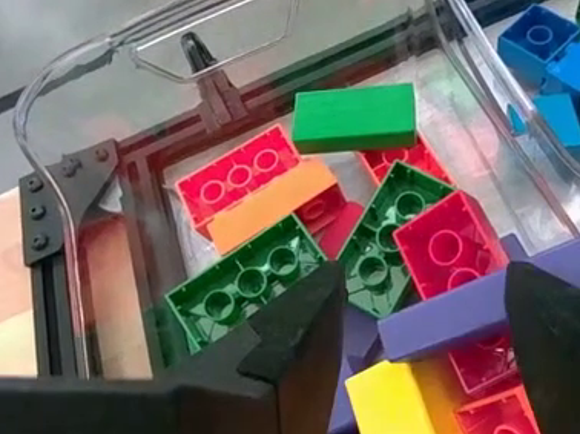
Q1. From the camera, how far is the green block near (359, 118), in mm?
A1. 244 mm

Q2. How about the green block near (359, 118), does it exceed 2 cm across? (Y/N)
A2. Y

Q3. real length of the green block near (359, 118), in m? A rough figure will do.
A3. 0.06 m

